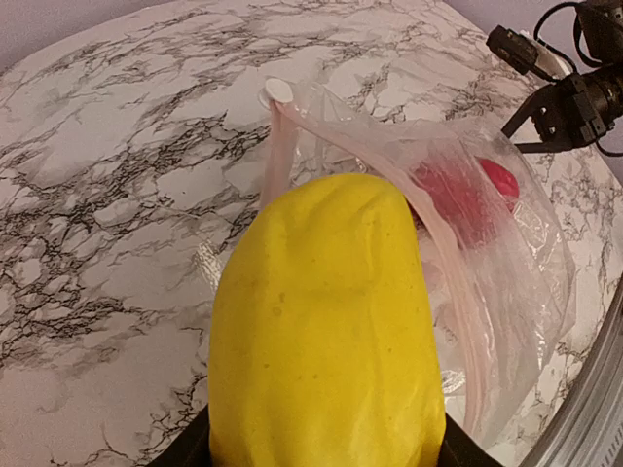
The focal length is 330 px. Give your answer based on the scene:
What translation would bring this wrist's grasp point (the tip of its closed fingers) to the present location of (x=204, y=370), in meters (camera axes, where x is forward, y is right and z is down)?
(0.105, -0.076, 0.033)

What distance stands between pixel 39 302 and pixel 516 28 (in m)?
0.846

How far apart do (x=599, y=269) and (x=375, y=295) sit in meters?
0.437

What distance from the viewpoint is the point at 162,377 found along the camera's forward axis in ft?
0.619

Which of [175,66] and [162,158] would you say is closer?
[162,158]

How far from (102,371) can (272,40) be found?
1.287 feet

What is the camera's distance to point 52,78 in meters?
0.270

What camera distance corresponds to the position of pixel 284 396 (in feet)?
0.200

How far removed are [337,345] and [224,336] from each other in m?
0.029

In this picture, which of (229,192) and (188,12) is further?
(188,12)

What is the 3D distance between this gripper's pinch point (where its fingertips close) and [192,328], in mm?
143

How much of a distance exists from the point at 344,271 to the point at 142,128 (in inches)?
10.87

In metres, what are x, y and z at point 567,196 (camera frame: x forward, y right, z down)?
(0.363, 0.346, -0.061)

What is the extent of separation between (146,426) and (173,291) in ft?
0.319

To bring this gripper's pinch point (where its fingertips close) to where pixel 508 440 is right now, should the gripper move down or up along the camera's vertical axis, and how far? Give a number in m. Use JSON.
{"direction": "down", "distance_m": 0.118}

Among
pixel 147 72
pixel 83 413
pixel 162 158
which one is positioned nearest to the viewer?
pixel 83 413

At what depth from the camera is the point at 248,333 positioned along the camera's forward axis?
7.0 centimetres

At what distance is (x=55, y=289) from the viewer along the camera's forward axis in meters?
0.192

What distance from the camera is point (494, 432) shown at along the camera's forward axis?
208 mm

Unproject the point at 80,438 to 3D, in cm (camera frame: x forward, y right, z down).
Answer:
(15.5, -16.2, 13.5)

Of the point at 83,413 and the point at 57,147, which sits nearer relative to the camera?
the point at 83,413

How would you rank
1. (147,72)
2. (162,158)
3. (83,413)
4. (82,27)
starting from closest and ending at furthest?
(83,413) → (162,158) → (147,72) → (82,27)

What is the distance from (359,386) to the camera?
2.42 inches

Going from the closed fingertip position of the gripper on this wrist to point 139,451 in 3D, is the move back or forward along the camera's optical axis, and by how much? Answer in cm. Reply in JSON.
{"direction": "forward", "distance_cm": 7.1}

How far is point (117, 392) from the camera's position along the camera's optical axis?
17.6 centimetres

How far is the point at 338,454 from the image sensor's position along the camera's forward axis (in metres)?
0.054

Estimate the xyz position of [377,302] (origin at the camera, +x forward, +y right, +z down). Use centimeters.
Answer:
(7.2, 1.3, 1.4)
